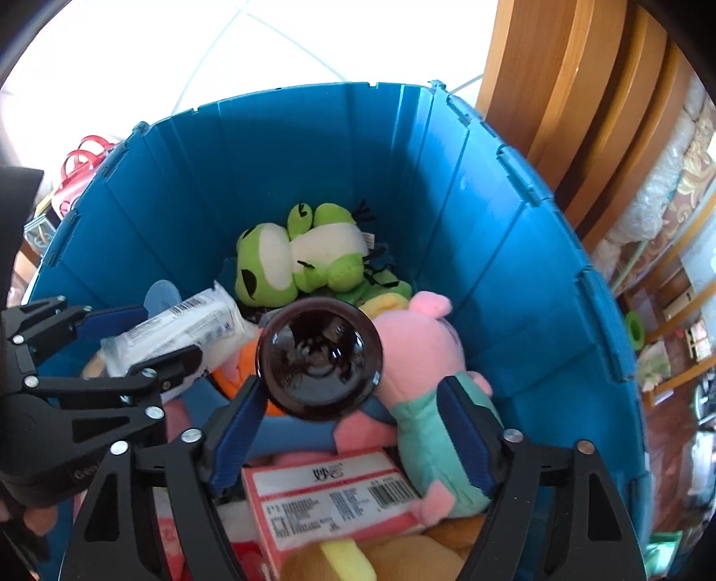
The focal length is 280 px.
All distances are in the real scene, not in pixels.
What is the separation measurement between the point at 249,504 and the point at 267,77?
606 millimetres

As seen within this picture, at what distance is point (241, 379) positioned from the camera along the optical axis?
8.04 inches

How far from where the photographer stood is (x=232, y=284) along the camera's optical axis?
42.9 centimetres

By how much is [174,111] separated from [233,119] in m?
0.31

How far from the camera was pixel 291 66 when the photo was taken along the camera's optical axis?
360 millimetres

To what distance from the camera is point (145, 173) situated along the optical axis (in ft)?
0.78

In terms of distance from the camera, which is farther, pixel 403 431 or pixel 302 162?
pixel 302 162

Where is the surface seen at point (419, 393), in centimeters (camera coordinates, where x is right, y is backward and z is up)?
(4.4, -17.6, -6.4)

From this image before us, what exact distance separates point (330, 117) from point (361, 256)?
20.2cm

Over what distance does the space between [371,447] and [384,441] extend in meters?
0.01

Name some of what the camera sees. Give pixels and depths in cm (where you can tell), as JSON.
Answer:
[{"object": "pale tiled floor", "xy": [224, 54]}, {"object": "pink pig plush", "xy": [416, 353], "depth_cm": 18.8}, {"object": "pink-and-white box", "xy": [331, 496], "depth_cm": 14.7}]

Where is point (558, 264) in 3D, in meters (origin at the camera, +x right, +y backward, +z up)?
(0.122, -0.131, 0.021)

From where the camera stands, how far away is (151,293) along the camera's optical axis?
0.680ft

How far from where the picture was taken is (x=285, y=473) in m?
0.16

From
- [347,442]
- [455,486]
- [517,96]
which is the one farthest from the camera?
[517,96]

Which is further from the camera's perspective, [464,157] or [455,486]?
[464,157]

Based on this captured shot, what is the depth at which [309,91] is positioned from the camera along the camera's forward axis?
25.7cm

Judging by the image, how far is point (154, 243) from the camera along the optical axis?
10.50 inches
